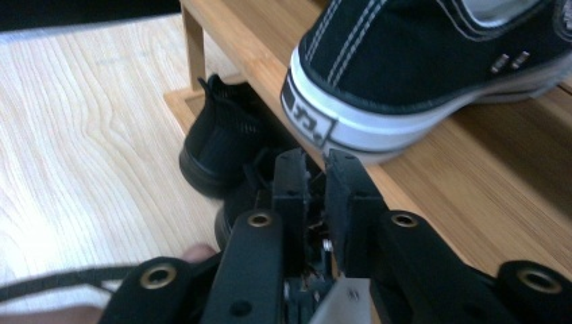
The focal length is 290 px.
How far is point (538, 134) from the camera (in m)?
0.18
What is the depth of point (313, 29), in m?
0.11
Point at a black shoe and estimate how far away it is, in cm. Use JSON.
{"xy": [230, 137], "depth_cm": 25.2}
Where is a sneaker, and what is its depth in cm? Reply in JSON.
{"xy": [399, 60], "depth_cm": 9.9}
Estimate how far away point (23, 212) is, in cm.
27.5
